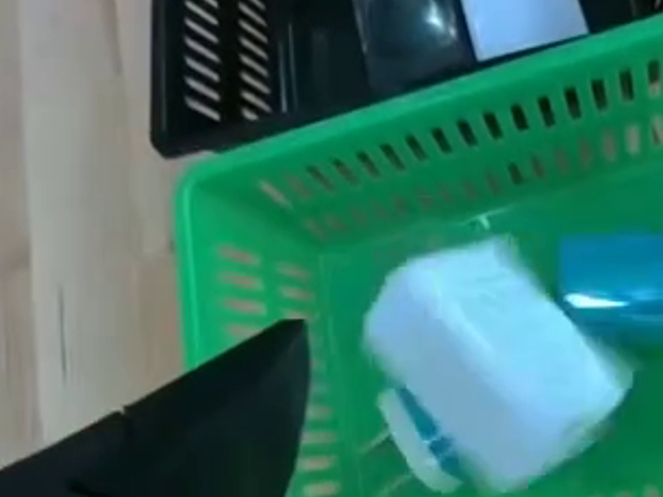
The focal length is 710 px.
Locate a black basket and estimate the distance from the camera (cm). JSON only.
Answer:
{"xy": [205, 46], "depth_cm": 22.8}

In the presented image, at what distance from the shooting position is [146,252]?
0.266 meters

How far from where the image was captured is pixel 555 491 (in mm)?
182

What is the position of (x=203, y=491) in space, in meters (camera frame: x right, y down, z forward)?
(-0.012, 0.025, 0.076)

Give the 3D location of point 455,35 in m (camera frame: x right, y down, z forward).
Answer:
(0.042, -0.071, 0.233)

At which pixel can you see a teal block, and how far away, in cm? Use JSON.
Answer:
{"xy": [633, 283], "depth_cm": 16.1}

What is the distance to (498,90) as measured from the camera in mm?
165

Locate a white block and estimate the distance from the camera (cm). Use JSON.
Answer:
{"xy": [494, 367], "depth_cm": 16.4}

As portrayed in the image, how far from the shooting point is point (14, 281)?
28.7 centimetres

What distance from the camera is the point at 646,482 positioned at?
172 mm

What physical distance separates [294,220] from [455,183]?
4.8 cm

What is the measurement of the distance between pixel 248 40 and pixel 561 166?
0.116m

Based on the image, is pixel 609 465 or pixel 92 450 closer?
pixel 92 450

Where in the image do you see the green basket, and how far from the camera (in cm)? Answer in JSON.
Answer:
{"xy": [251, 202], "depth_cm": 20.2}

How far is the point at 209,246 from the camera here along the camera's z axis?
192 mm

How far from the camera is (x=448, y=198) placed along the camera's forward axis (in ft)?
0.687

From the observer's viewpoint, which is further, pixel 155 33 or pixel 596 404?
pixel 155 33

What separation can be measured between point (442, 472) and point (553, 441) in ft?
0.097

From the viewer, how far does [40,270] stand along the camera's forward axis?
28.4 centimetres

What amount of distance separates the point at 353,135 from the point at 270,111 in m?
0.076

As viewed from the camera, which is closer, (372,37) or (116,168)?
(372,37)
